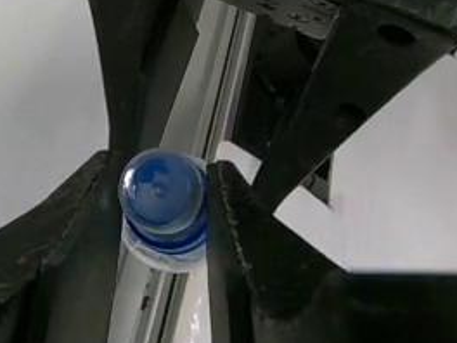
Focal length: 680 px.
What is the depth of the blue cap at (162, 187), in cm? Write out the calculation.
Real span ≈ 1.6 cm
Opposite edges: (157, 229), (167, 152)
Span in the image = √((167 - 157)² + (229 - 152)²) = 78 px
Distance from the camera = focal length · real span / span in the image = 680 · 1.6 / 78 = 13.9 cm
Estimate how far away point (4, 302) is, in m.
0.069
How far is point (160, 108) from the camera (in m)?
0.192
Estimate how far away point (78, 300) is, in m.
0.095
